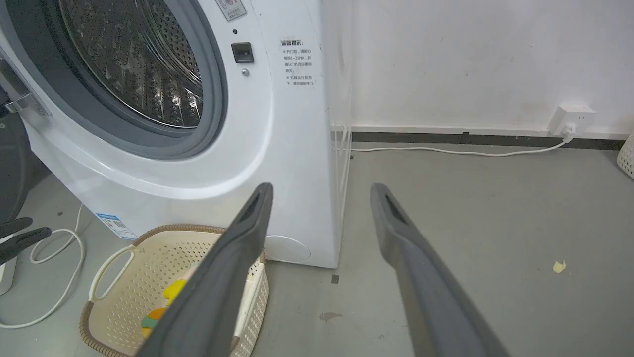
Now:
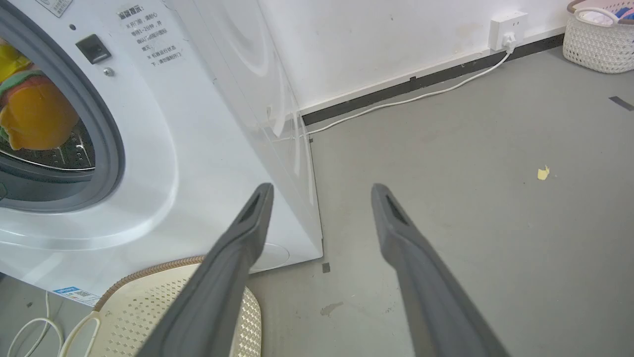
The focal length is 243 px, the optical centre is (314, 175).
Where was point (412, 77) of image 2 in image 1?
[465, 132]
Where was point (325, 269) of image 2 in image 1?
[333, 280]
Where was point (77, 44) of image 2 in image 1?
[232, 45]
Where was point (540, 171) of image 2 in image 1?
[556, 264]
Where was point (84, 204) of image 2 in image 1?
[165, 156]
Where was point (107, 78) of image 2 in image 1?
[242, 76]
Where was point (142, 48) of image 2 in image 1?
[286, 70]
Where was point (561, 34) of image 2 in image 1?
[621, 141]
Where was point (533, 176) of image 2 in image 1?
[547, 265]
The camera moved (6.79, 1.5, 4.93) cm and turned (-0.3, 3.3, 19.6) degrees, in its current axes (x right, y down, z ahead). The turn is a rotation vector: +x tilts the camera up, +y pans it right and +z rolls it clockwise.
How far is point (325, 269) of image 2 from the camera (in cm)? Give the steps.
Match in image 1: (333, 280)
Lens distortion: small
Without the rotation = (333, 280) rotated by (0.3, -3.3, -19.6) degrees = (353, 268)
Disparity in x = 353 − 325 = 28 px
Pixels from centre = 353 − 314 = 39 px
Depth = (focal length × move right − pixels from centre × move ahead) ÷ disparity = (243 × 6.79 − 39 × 4.93) ÷ 28 = (1649.97 − 192.27) ÷ 28 = 1457.7 ÷ 28 = 52.1 cm
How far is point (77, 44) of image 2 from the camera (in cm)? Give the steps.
Match in image 1: (232, 45)
Lens distortion: too large to triangulate
Depth by eye ≈ 21.4 cm
